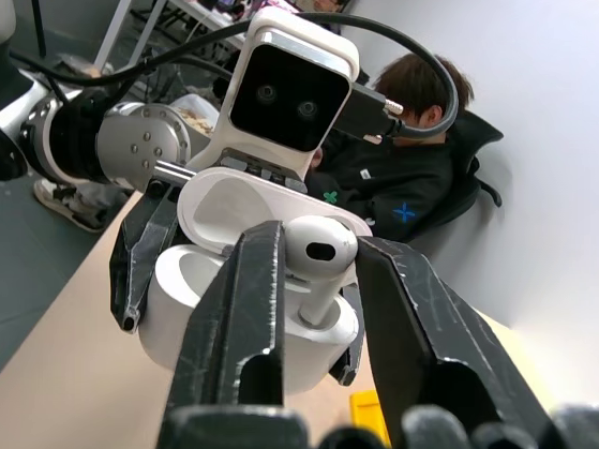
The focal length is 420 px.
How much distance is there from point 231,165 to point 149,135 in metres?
0.11

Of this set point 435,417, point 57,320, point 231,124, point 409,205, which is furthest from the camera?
point 409,205

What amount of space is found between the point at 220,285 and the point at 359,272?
0.04m

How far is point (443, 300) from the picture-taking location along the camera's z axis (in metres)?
0.07

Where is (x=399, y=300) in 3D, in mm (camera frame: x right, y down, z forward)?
(17, 13, 72)

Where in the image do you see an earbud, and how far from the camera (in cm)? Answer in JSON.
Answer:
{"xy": [318, 252], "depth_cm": 9.9}

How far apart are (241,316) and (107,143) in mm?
239

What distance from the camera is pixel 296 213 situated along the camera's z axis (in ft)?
0.41

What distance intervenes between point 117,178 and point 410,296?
25.0 cm

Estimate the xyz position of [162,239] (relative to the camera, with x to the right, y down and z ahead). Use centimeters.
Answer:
(-4.1, 0.4, 12.5)

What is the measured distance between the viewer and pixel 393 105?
181 millimetres

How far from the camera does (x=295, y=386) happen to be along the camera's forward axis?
112mm

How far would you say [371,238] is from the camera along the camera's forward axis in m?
0.10

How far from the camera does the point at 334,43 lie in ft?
0.52

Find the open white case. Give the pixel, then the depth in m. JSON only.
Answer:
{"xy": [171, 318], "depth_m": 0.095}

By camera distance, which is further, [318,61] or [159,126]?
[159,126]

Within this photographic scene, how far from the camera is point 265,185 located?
11.9cm

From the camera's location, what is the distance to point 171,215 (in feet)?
0.45
